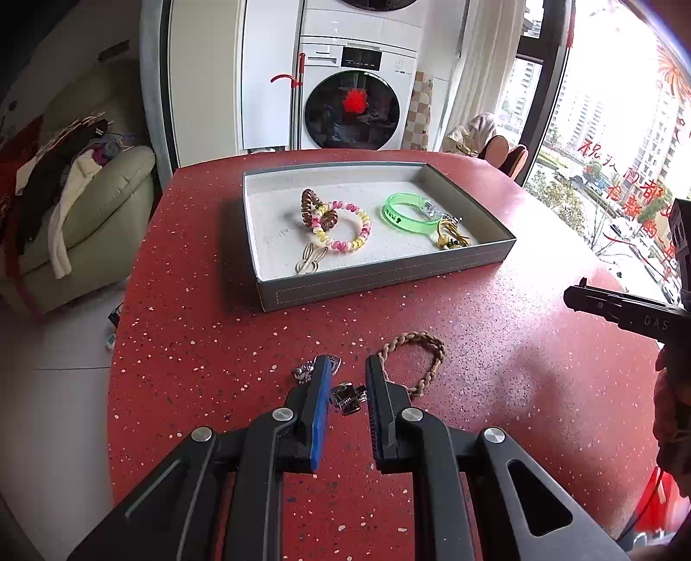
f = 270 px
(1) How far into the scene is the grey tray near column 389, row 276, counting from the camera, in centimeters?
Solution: 22.9
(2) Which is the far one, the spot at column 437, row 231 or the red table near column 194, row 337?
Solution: spot at column 437, row 231
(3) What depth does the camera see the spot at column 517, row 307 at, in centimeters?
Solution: 24.5
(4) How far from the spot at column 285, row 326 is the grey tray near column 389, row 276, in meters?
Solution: 0.097
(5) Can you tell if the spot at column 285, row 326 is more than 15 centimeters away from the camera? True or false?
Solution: true
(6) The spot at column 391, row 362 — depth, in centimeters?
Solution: 19.2
